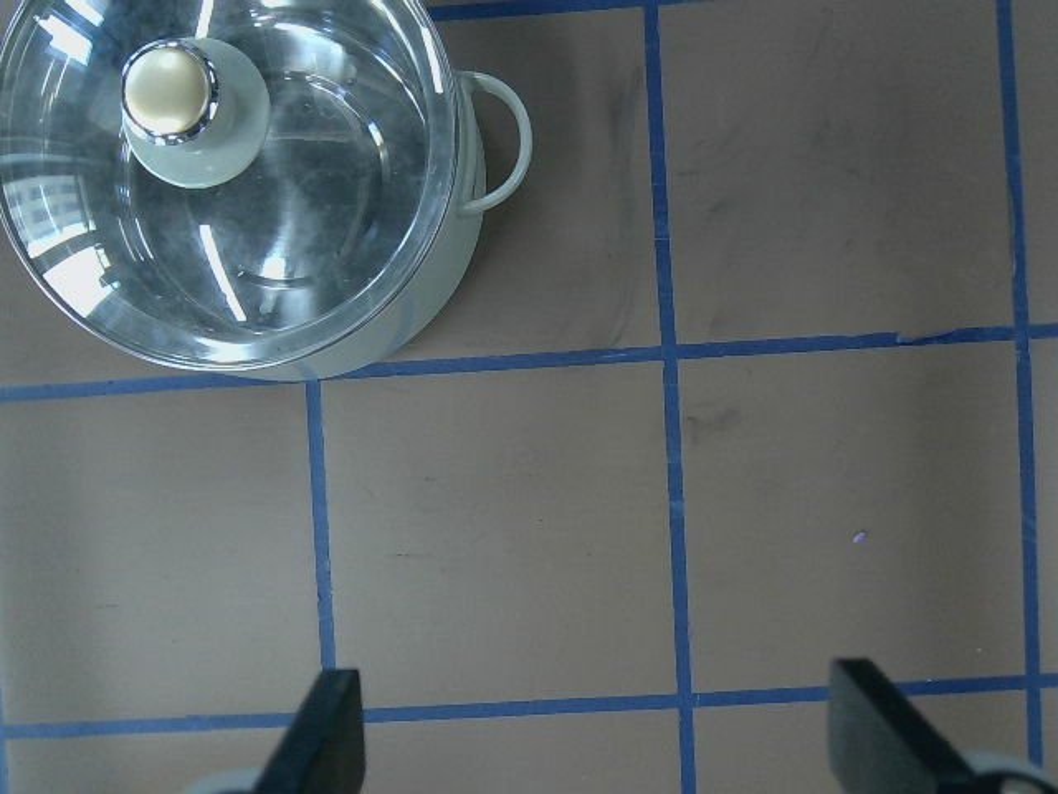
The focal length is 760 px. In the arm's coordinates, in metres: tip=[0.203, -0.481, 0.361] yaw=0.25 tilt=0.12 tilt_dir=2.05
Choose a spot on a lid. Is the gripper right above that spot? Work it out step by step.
Lid: at (314, 215)
Spot straight below the gripper: (568, 496)
Error right in the image ≈ -0.148 m
Error up in the image ≈ 0.175 m
Image right, in the arm's axes = (cos(yaw), sin(yaw)) = (cos(0.25), sin(0.25)) = (0.969, 0.247)
Image up, in the arm's axes = (-sin(yaw), cos(yaw)) = (-0.247, 0.969)
Move = error right × image right + error up × image up = -0.148 × (0.969, 0.247) + 0.175 × (-0.247, 0.969) = (-0.187, 0.133) m
New position = tip + move = (0.203, -0.481) + (-0.187, 0.133) = (0.016, -0.348) m
Distance to move = √((-0.187)² + 0.133²) = 0.229 m
Lined up (within 0.02 m)? 0.229 ≥ 0.02, so no
